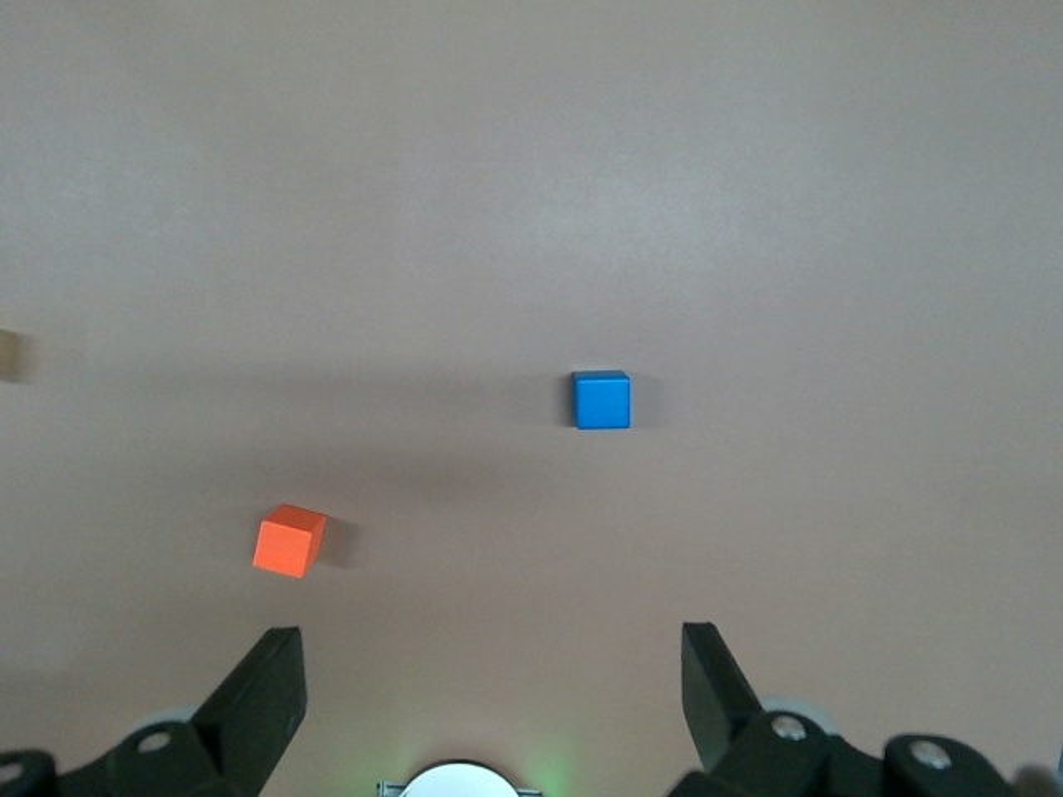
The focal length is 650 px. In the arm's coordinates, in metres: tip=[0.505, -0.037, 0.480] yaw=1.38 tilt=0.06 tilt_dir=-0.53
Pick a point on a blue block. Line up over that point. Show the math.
Blue block: at (600, 391)
Where the gripper would land: (528, 378)
Error right in the picture ≈ 0.066 m
Error up in the picture ≈ -0.007 m
Picture right, in the arm's axes = (cos(yaw), sin(yaw)) = (cos(1.38), sin(1.38)) = (0.190, 0.982)
Picture up, in the arm's axes = (-sin(yaw), cos(yaw)) = (-0.982, 0.190)
Move = error right × picture right + error up × picture up = 0.066 × (0.190, 0.982) + (-0.007) × (-0.982, 0.190) = (0.019, 0.063) m
New position = tip + move = (0.505, -0.037) + (0.019, 0.063) = (0.524, 0.026) m
Length of the move = √(0.019² + 0.063²) = 0.066 m
Lined up already (within 0.02 m)? 0.066 ≥ 0.02, so no
